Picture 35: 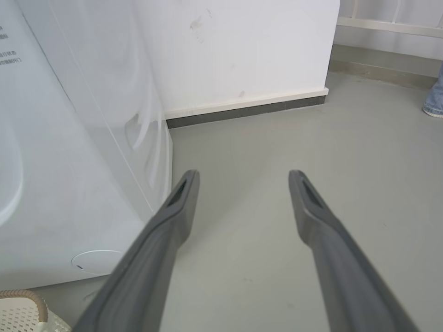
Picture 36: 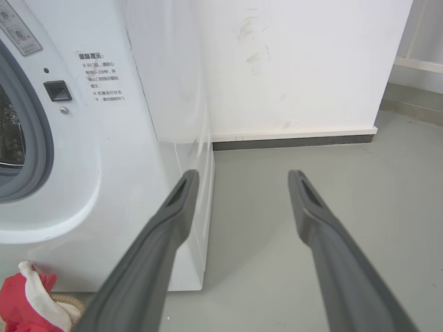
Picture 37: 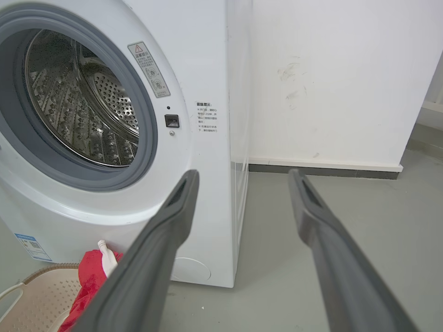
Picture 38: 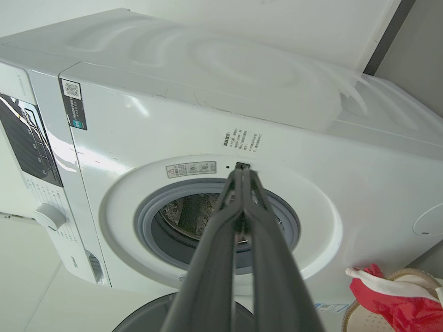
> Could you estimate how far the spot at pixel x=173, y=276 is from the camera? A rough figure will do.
0.62 metres
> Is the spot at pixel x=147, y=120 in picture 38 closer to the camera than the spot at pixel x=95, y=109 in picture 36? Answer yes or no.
No
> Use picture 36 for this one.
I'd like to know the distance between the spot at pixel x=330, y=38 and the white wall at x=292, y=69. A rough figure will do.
0.15 metres
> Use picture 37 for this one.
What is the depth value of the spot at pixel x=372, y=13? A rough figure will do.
0.68 metres
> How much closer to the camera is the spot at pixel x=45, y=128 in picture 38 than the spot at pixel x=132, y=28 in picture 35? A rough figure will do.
0.28 metres
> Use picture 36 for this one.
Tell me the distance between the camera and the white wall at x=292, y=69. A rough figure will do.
0.76 metres
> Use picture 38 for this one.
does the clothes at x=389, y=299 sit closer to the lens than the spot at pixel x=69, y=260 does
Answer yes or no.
Yes
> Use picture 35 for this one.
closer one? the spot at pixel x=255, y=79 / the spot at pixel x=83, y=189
The spot at pixel x=83, y=189
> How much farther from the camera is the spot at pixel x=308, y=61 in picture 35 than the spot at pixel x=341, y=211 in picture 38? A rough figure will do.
0.45 metres
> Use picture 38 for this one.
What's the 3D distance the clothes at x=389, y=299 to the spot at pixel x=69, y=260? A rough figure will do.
0.72 metres
